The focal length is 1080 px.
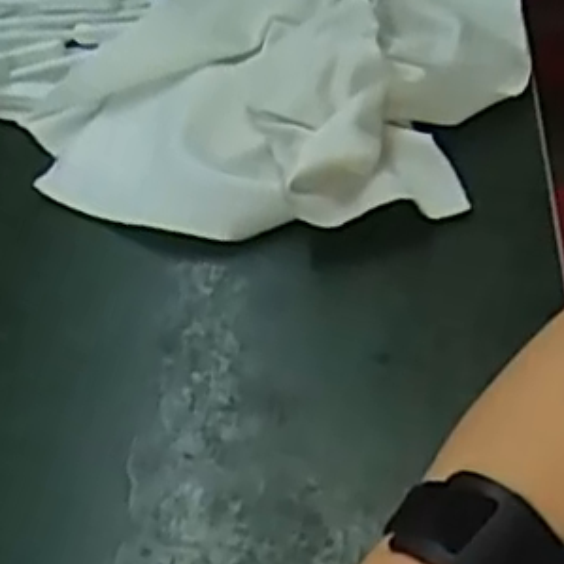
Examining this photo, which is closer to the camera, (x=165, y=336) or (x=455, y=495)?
(x=455, y=495)

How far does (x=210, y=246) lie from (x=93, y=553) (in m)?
0.15

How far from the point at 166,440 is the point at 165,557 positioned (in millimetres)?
50

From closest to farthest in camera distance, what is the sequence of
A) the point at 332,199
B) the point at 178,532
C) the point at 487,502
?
the point at 487,502
the point at 178,532
the point at 332,199

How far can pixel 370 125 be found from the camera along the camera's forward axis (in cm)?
49.4

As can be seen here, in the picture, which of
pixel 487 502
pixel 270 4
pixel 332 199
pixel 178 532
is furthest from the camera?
pixel 270 4

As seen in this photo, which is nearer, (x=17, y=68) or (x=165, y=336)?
(x=165, y=336)

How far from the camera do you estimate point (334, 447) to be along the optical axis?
0.43 metres

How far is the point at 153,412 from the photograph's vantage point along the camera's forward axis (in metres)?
0.46

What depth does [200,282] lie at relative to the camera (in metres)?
0.49

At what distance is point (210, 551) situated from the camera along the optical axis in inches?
16.21

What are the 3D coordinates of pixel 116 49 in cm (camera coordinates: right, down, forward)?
(-9.1, -12.7, 58.6)

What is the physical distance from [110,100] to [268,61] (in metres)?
0.09

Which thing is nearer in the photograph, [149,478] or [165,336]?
[149,478]

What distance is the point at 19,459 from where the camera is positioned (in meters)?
0.45

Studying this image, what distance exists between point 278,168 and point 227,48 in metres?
0.10

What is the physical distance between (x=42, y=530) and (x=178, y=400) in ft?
0.25

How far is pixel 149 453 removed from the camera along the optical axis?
1.451 feet

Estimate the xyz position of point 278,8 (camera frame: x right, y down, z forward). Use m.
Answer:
(-0.002, -0.143, 0.563)

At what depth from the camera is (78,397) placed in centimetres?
46.7

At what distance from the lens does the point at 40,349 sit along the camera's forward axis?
485 millimetres

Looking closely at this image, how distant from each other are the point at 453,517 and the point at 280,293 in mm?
169

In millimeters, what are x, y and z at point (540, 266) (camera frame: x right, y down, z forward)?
(112, -7, 471)
